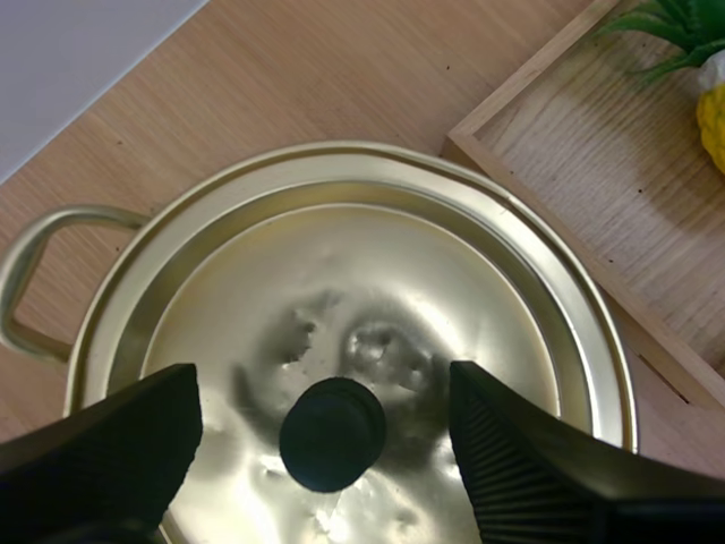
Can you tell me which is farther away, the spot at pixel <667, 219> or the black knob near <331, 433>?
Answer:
the spot at pixel <667, 219>
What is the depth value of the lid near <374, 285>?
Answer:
5.4 inches
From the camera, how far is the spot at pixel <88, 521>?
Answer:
2.9 inches
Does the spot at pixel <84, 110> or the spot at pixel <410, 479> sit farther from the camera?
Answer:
the spot at pixel <84, 110>
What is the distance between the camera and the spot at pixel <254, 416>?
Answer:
5.3 inches
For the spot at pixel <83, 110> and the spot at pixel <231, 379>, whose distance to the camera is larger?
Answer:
the spot at pixel <83, 110>
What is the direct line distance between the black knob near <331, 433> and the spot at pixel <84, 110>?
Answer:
8.9 inches
